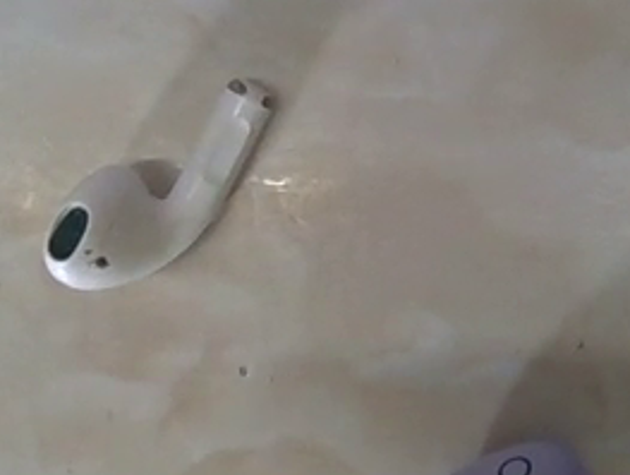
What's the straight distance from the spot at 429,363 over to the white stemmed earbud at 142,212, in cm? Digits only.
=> 4.1
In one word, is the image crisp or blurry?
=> Blurry
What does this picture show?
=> A single white wireless earbud lies on a beige marbled surface, with a pale purplish object partly visible at the bottom edge.
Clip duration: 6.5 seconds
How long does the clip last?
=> The clip lasts 6.5 seconds.
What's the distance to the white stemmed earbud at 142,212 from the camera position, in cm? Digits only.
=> 11.6
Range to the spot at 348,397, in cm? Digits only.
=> 12.5
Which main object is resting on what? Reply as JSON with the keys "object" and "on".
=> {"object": "white earbud", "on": "beige marbled surface"}
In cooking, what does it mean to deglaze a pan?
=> It means adding liquid to a hot pan to loosen the browned bits stuck to the bottom.
